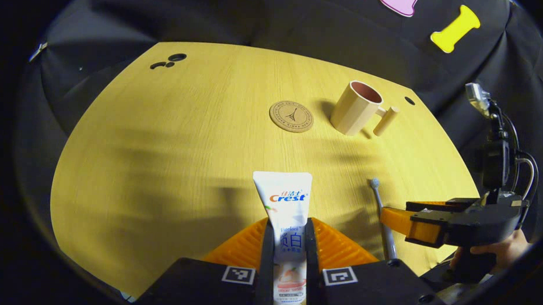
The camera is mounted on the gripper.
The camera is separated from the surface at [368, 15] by 34 centimeters.
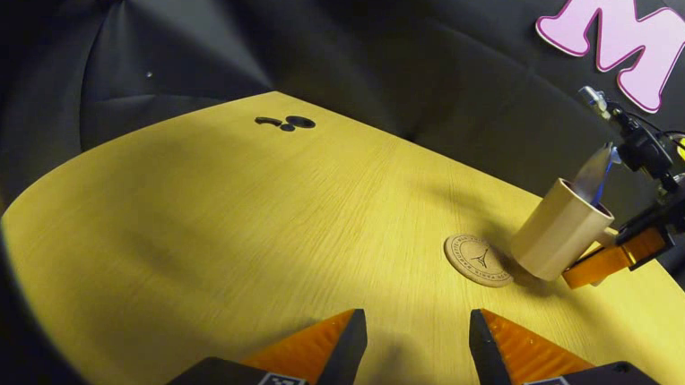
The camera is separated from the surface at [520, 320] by 20 centimeters.
